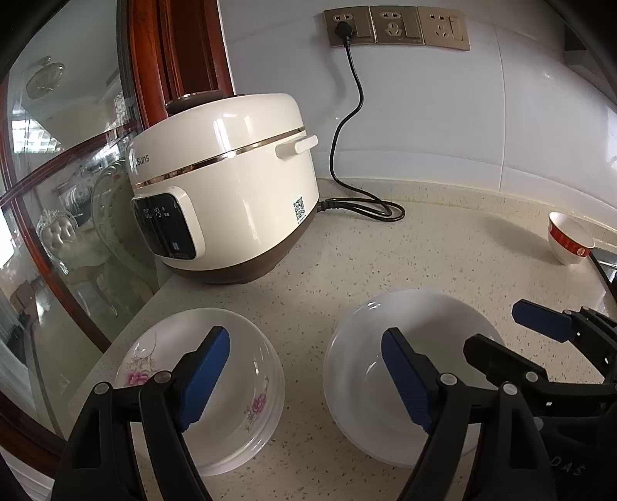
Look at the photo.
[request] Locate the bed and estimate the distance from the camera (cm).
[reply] I don't see any bed in this image.
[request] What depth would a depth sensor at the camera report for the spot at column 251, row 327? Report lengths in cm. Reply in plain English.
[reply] It's about 18.4 cm away.
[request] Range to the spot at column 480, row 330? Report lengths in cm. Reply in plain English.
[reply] Approximately 12.0 cm.
